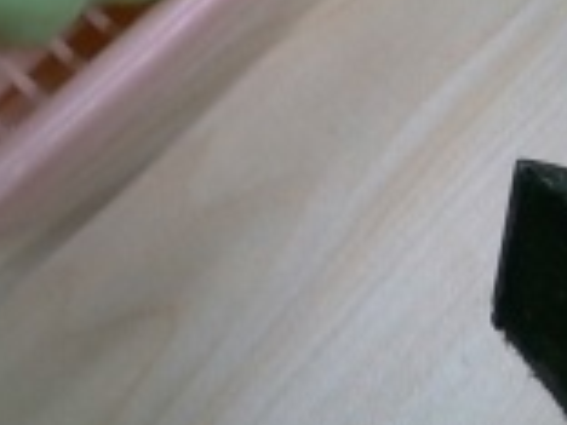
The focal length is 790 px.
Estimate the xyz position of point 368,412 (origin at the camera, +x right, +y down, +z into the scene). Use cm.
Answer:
(1.7, 4.2, 17.5)

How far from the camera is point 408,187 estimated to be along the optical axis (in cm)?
18.2

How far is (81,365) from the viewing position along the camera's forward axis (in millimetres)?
161

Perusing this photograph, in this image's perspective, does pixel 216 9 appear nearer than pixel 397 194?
Yes

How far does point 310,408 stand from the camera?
17.2cm

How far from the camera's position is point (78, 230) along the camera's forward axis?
163 millimetres

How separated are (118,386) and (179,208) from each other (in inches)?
1.55

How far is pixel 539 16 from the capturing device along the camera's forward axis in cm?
19.4

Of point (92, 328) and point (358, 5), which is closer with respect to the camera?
point (92, 328)

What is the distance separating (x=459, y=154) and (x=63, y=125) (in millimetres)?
93

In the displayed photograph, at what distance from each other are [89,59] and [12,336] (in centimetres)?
5.9

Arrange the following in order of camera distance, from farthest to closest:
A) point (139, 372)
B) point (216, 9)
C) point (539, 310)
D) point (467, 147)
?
point (467, 147), point (139, 372), point (216, 9), point (539, 310)

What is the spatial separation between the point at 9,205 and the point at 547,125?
12.4 centimetres

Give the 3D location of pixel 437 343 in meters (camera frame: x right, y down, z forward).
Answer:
(0.033, 0.028, 0.180)

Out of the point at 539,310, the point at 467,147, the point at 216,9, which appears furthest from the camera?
the point at 467,147

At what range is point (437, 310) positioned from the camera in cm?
18.1

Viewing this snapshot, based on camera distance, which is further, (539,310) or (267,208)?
(267,208)

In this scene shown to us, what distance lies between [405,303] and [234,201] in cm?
4.3

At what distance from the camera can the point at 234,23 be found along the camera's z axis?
0.175 m

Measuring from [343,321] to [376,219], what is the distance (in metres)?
0.024

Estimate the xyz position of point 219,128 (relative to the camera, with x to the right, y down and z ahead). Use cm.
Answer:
(-1.4, -1.8, 17.3)

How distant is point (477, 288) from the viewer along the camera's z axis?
18.4 cm

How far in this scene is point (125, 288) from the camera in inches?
6.49
